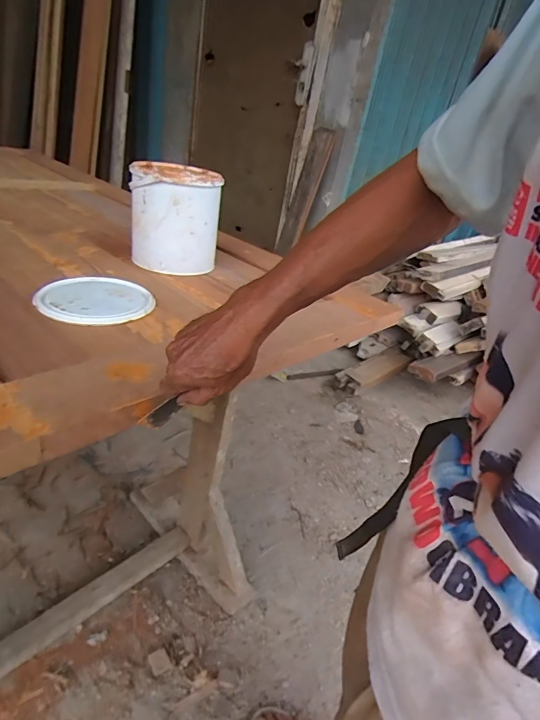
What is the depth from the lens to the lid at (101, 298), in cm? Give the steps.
Edges: (32, 302), (156, 302)
Real size across the view ≈ 20.3 cm
Apparent size = 156 − 32 = 124 px
Focal length ≈ 420 px
Depth = focal length × real size ÷ apparent size = 420 × 20.3 ÷ 124 = 68.8 cm
